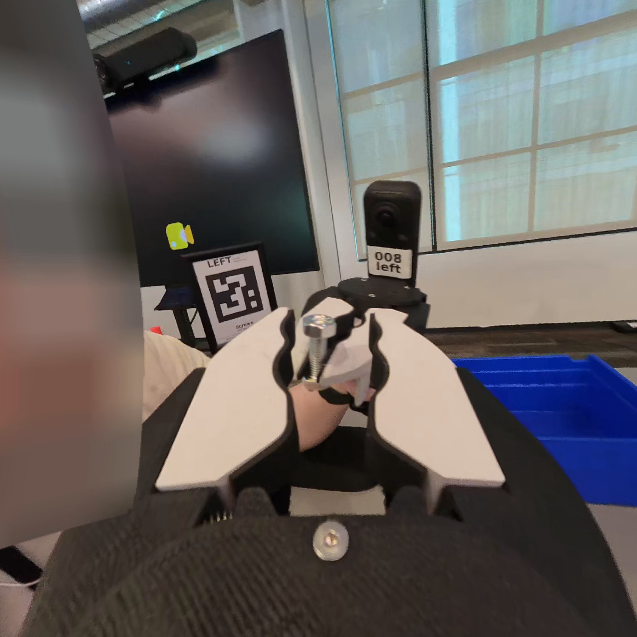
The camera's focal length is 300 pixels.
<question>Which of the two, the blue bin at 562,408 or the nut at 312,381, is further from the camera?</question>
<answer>The blue bin is the more distant one.</answer>
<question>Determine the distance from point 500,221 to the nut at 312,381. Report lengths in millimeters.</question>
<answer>I get 2932 mm.</answer>
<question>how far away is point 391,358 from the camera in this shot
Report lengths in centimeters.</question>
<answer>Estimated at 9.6 cm.</answer>
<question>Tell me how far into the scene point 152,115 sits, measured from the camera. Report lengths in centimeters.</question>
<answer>It's 154.7 cm away.</answer>
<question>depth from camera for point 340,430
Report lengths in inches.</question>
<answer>I'd estimate 20.7 in.</answer>
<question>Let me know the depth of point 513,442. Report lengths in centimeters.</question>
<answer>6.7 cm or so.</answer>
